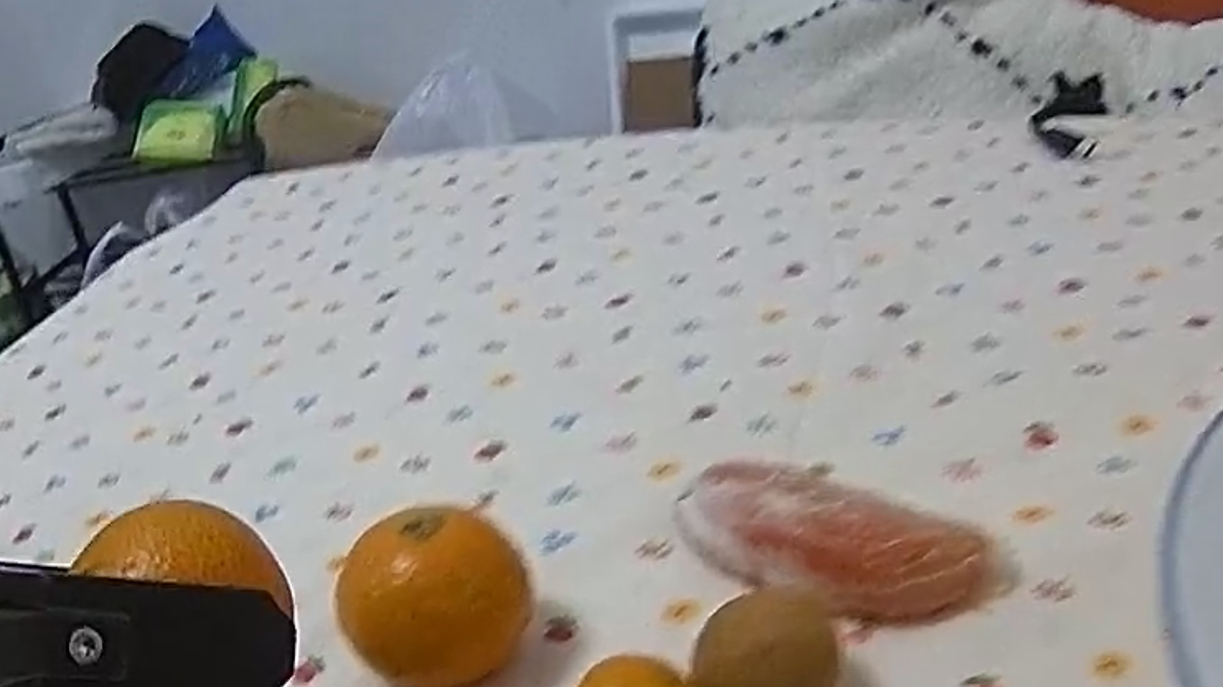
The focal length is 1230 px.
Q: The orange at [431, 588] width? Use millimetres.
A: about 38 millimetres
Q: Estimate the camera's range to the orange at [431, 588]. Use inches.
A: about 9.2 inches
